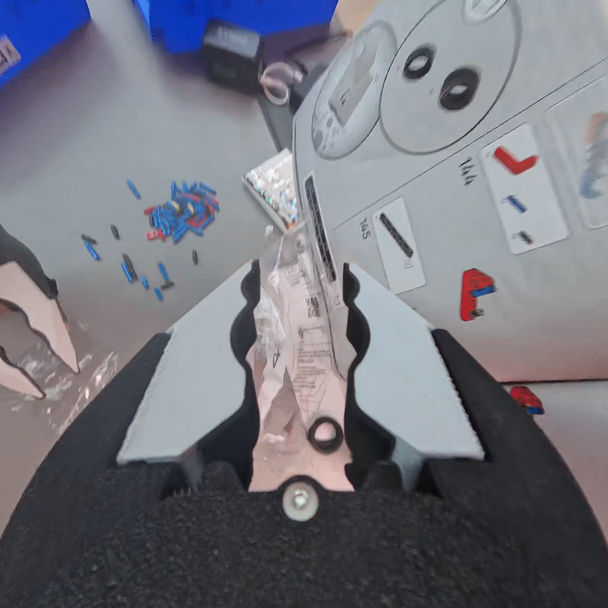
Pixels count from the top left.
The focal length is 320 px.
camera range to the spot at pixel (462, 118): 6.2 in
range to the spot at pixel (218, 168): 17.1 in
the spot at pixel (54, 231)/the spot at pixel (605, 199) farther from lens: The spot at pixel (54, 231)
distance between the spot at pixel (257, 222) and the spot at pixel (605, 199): 14.6 in
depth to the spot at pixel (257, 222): 17.2 in
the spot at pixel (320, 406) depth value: 16.3 in
